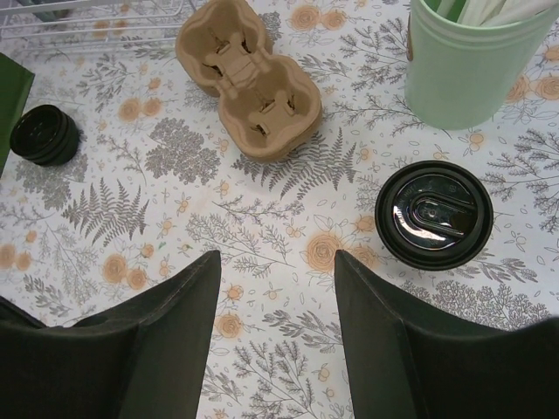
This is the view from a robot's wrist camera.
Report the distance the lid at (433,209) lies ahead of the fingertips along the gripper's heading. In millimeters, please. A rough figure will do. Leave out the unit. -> 92
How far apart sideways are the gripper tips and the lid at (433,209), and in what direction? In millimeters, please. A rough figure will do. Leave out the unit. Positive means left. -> -120
